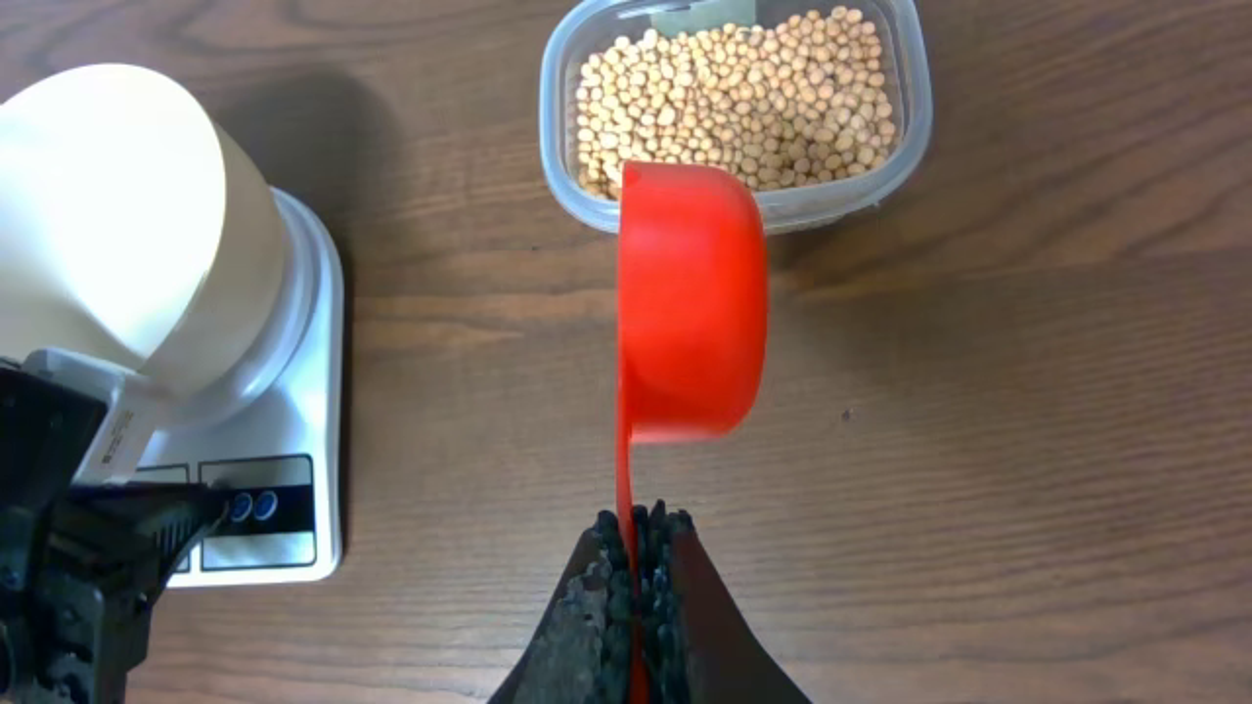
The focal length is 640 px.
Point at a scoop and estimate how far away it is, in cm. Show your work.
Location: (693, 231)
Edges: (619, 370), (760, 371)
Span in the image = sqrt((760 - 619)^2 + (371 - 370)^2) = 141 px
Physical span: about 2.5 cm
Distance = focal length * physical span / span in the image = 640 * 2.5 / 141 = 11.3 cm
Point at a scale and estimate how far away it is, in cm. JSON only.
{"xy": [249, 440], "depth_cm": 32.5}
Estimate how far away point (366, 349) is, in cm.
34.8
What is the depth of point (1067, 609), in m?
0.260
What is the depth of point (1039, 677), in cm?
25.7
